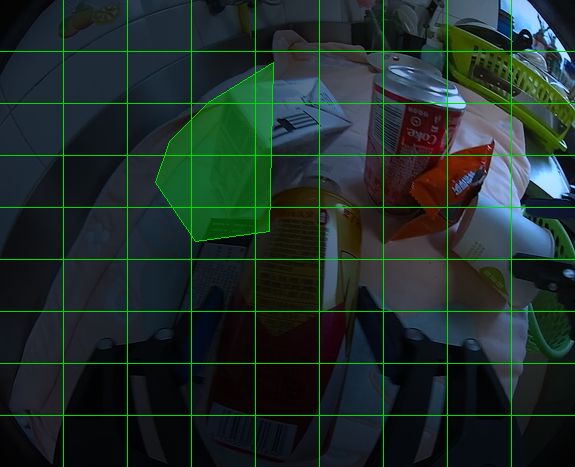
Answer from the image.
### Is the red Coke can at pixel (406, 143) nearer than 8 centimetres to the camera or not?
No.

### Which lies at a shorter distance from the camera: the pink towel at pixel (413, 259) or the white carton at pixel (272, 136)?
white carton

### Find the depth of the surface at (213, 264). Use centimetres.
15.2

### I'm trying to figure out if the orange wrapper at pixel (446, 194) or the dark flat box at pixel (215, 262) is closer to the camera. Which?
orange wrapper

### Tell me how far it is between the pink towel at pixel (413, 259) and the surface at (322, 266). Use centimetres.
10.2

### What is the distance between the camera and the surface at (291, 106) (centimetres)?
10.1

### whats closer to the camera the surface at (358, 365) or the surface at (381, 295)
surface at (358, 365)

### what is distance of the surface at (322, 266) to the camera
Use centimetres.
9.6

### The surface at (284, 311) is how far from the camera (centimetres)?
8.7

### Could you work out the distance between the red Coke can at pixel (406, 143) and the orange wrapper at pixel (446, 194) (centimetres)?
3.9

